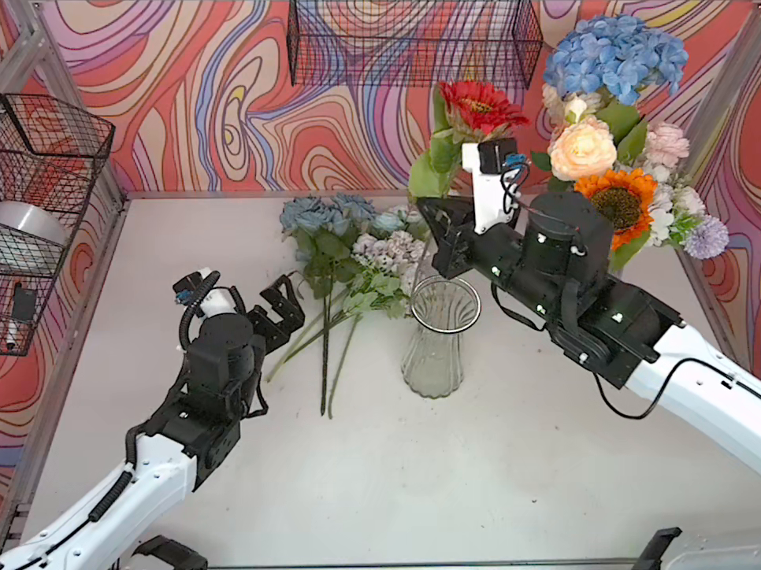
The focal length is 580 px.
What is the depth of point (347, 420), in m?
0.919
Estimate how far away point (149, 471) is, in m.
0.533
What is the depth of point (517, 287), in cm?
56.1
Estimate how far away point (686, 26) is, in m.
1.013
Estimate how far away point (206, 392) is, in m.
0.617
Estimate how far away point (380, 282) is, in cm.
98.9
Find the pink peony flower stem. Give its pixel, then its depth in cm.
(667, 145), 85.8 cm
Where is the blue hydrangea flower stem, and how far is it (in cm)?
(618, 54), 75.4 cm
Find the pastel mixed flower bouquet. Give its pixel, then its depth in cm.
(679, 219), 79.1 cm
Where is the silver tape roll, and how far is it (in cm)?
(24, 236), 70.9 cm
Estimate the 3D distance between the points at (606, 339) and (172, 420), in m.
0.432
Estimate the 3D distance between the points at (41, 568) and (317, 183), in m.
0.930
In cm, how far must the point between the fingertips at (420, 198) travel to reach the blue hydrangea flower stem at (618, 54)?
34.1
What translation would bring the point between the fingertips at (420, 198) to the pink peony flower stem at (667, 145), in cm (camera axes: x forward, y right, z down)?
18.7, 38.5, -9.5
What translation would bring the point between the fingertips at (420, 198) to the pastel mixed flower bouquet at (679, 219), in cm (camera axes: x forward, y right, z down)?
11.9, 36.6, 1.9
